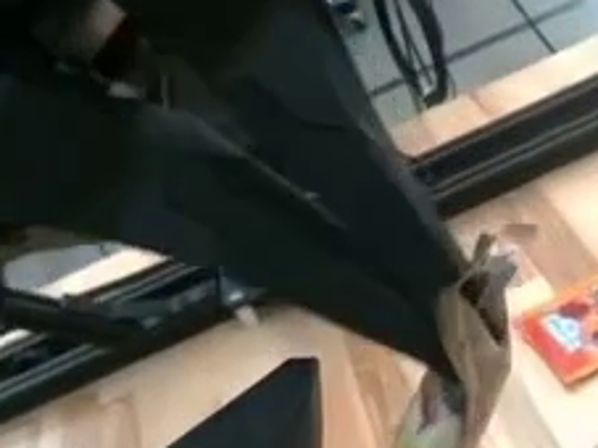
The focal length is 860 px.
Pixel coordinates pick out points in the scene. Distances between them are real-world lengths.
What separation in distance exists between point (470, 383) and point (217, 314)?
1.637 ft

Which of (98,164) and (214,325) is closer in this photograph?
(98,164)

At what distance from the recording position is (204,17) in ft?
0.38

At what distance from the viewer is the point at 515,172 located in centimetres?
60.3

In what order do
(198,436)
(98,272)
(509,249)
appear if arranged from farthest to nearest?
(98,272) → (509,249) → (198,436)

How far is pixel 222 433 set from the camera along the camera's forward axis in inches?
3.31

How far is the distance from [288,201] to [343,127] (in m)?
0.01

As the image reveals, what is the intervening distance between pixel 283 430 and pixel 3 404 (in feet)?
1.93

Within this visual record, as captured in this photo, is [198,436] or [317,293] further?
[317,293]

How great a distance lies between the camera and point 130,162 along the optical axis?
121mm

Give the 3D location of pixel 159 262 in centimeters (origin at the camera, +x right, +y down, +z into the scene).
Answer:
(-10.8, 3.1, 69.7)

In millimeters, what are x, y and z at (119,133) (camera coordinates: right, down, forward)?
(-24, -12, 119)

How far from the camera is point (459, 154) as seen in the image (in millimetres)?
642

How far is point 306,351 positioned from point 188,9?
452 millimetres

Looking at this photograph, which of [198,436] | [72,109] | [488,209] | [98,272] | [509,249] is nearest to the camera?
[198,436]

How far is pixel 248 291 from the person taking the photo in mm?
596

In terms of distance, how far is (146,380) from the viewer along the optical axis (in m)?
0.60

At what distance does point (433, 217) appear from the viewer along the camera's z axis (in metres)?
0.12

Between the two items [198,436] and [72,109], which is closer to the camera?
[198,436]

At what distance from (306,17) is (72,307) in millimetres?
518

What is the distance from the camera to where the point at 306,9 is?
4.78 inches

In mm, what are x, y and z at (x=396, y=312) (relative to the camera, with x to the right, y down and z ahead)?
(14, 13, 122)

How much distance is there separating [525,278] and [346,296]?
1.379ft
